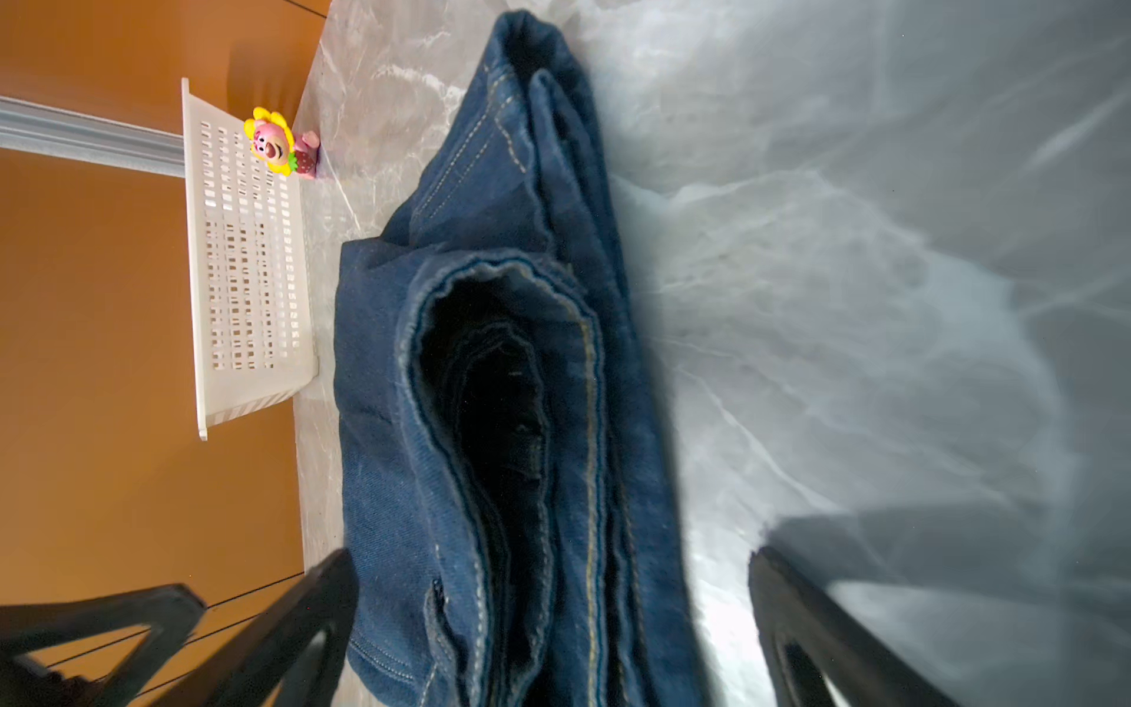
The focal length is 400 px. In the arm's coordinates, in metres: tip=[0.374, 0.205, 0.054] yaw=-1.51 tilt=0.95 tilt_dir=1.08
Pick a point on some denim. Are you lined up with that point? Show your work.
Denim: at (539, 376)
Spot straight below the gripper: (605, 538)
Gap right in the image ≈ -0.022 m
Gap up in the image ≈ 0.040 m
Image right, in the arm's axes = (cos(yaw), sin(yaw)) = (cos(-1.51), sin(-1.51)) = (0.061, -0.998)
Image up, in the arm's axes = (-sin(yaw), cos(yaw)) = (0.998, 0.061)
Move = gap right × image right + gap up × image up = -0.022 × (0.061, -0.998) + 0.040 × (0.998, 0.061) = (0.039, 0.024) m
Goal = tip + move = (0.374, 0.205) + (0.039, 0.024) = (0.413, 0.229) m
Distance to move = √(0.039² + 0.024²) = 0.046 m
Lined up (within 0.02 m)? 0.046 ≥ 0.02, so no
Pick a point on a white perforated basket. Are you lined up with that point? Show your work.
White perforated basket: at (253, 337)
Spot straight below the gripper: (605, 538)
Gap right in the image ≈ -0.443 m
Gap up in the image ≈ 0.046 m
Image right, in the arm's axes = (cos(yaw), sin(yaw)) = (cos(-1.51), sin(-1.51)) = (0.061, -0.998)
Image up, in the arm's axes = (-sin(yaw), cos(yaw)) = (0.998, 0.061)
Move = gap right × image right + gap up × image up = -0.443 × (0.061, -0.998) + 0.046 × (0.998, 0.061) = (0.019, 0.445) m
Goal = tip + move = (0.374, 0.205) + (0.019, 0.445) = (0.393, 0.650) m
Distance to move = √(0.019² + 0.445²) = 0.445 m
Lined up (within 0.02 m)? 0.445 ≥ 0.02, so no
